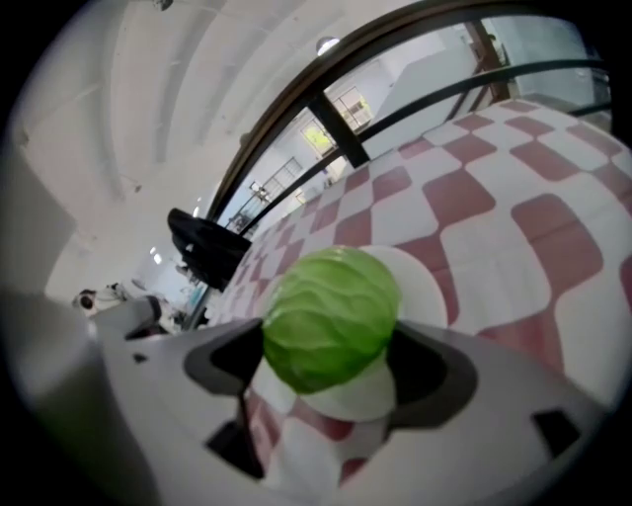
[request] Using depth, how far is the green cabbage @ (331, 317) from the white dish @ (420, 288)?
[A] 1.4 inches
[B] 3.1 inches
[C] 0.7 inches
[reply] B
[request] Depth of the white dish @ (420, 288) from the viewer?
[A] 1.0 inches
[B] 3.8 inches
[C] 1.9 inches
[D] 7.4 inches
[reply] B
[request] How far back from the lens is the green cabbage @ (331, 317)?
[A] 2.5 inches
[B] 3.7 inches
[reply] A
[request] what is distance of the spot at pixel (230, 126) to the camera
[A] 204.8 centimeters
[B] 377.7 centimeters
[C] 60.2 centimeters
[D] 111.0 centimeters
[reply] B
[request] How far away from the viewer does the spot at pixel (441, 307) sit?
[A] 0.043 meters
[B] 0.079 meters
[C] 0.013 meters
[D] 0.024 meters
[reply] B
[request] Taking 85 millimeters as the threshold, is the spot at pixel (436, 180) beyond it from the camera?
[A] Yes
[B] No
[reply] A
